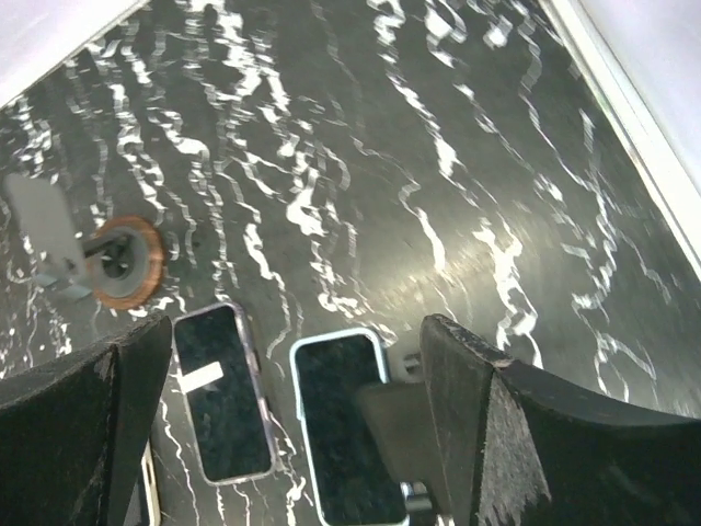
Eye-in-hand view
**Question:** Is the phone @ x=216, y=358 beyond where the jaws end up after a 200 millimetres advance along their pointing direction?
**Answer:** No

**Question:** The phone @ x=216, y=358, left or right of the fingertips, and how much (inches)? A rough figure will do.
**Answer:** 3 left

